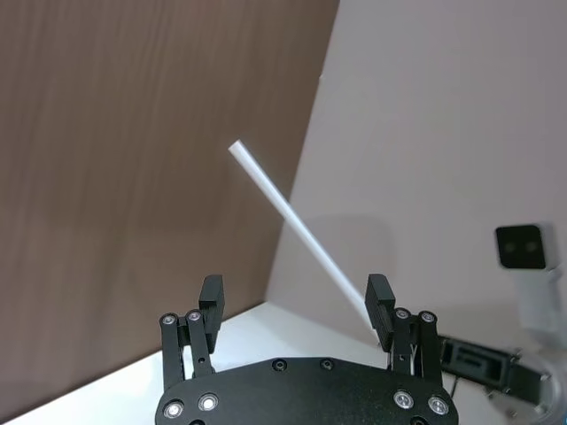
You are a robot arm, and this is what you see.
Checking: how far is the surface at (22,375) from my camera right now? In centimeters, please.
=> I'd estimate 32.4 cm.
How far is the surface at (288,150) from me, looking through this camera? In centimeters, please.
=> Somewhere near 68.5 cm.
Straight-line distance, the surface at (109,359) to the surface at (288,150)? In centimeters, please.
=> I'd say 45.6 cm.
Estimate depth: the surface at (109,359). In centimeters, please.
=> Maybe 41.2 cm.
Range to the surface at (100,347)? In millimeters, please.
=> Looks like 395 mm.
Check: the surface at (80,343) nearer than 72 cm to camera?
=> yes
